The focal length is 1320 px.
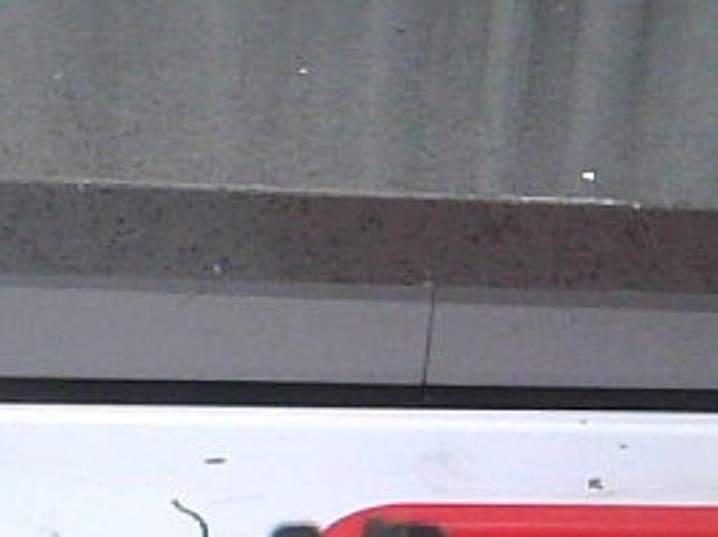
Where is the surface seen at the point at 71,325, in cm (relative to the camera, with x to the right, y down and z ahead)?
(-11.5, 2.3, 52.9)

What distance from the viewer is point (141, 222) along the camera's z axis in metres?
0.51

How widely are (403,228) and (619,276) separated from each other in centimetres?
9.2

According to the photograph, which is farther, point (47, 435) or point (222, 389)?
point (222, 389)

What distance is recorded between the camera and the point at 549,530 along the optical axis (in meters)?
0.42

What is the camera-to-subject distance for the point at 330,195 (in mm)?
509

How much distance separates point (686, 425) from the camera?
56.1cm

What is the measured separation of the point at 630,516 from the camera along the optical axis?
0.42m

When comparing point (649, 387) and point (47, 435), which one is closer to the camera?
point (47, 435)

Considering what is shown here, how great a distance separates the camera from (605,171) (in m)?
0.56

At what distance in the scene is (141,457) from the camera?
1.639 feet

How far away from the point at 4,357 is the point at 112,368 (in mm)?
43

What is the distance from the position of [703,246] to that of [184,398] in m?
0.22

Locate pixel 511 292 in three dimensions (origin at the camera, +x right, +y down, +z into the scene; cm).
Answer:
(6.3, 1.0, 54.8)

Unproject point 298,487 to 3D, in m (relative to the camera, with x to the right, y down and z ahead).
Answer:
(-0.023, 0.081, 0.488)

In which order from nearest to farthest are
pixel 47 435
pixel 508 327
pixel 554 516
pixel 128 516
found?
pixel 554 516 < pixel 128 516 < pixel 47 435 < pixel 508 327

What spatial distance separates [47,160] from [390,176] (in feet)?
0.44

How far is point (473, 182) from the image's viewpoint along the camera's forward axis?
532mm

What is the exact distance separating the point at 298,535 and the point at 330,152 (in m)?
0.44

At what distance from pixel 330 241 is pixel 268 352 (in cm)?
6.0

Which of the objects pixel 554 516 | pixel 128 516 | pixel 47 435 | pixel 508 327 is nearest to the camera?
pixel 554 516

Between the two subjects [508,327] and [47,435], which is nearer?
[47,435]

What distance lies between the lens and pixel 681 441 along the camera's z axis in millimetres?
545
